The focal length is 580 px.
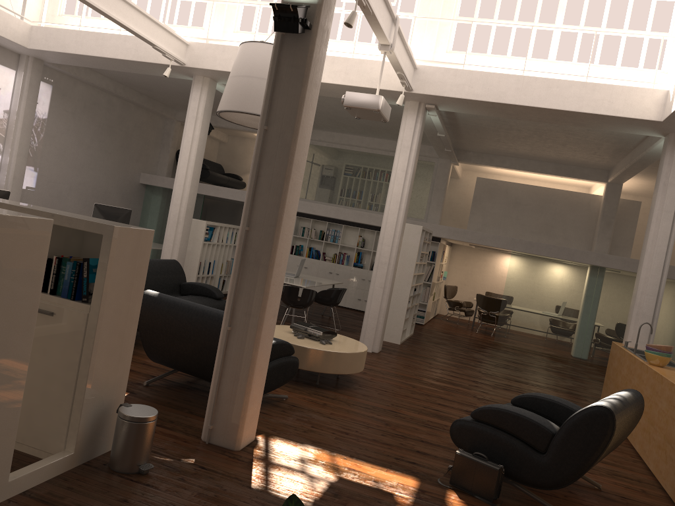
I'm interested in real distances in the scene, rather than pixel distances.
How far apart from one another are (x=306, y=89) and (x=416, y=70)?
5911 mm

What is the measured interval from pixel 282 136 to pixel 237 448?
2937mm

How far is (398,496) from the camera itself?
16.9 ft

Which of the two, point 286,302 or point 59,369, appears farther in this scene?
point 286,302

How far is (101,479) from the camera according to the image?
14.6 ft

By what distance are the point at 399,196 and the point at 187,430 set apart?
6.92m

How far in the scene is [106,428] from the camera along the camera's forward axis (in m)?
4.86

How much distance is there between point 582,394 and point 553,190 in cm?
773

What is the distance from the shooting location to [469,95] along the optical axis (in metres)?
10.5

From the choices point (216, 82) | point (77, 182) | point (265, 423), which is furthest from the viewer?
point (77, 182)

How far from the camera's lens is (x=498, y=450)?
5.59 m

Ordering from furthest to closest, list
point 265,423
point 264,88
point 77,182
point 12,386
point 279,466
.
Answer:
1. point 77,182
2. point 264,88
3. point 265,423
4. point 279,466
5. point 12,386

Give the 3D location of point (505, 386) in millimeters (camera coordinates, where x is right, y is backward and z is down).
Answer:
(3075, -10716, 2447)

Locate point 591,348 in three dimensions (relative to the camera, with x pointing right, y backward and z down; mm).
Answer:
(6918, -15913, 2611)

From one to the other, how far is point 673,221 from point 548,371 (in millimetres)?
4606

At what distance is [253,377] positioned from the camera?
5.46m

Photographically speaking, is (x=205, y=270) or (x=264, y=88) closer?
(x=264, y=88)

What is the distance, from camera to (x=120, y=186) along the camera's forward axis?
60.8 feet

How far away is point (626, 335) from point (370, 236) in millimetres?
8825

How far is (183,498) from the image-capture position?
4.39 m

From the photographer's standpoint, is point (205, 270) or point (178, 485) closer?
point (178, 485)

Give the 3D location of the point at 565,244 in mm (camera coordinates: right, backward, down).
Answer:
(6681, -17149, -261)

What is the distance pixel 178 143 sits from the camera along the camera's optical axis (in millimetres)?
21193
